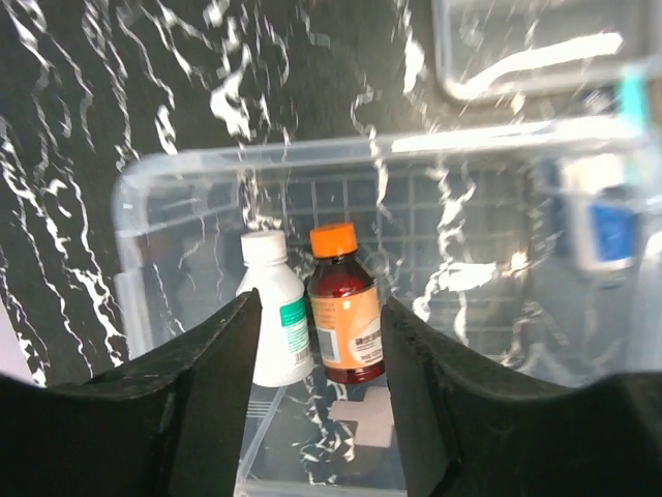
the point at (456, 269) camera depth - 27.4 centimetres
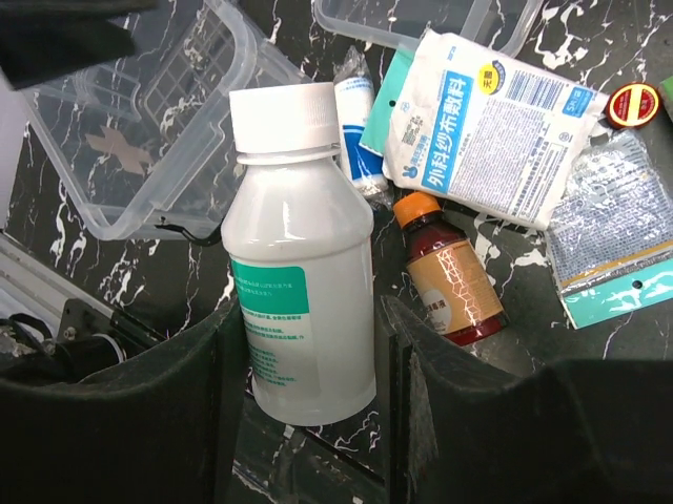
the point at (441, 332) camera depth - 24.9 centimetres
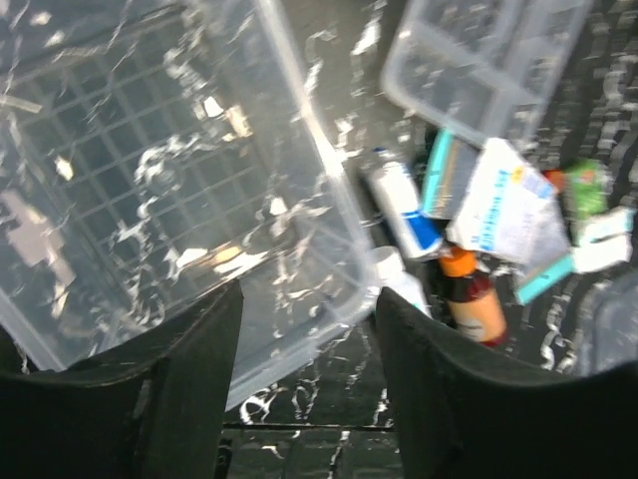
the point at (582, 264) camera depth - 43.8 centimetres
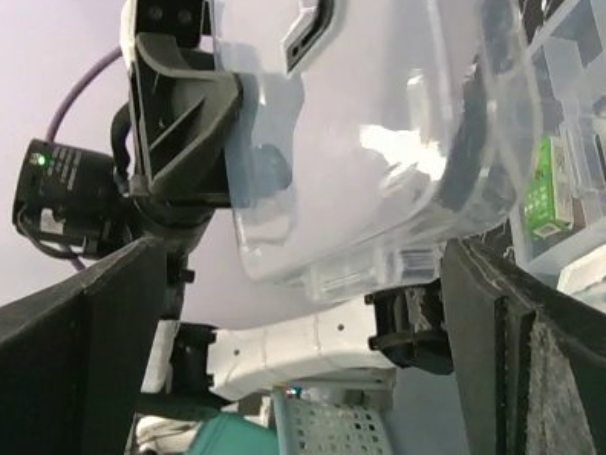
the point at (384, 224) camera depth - 15.6 centimetres
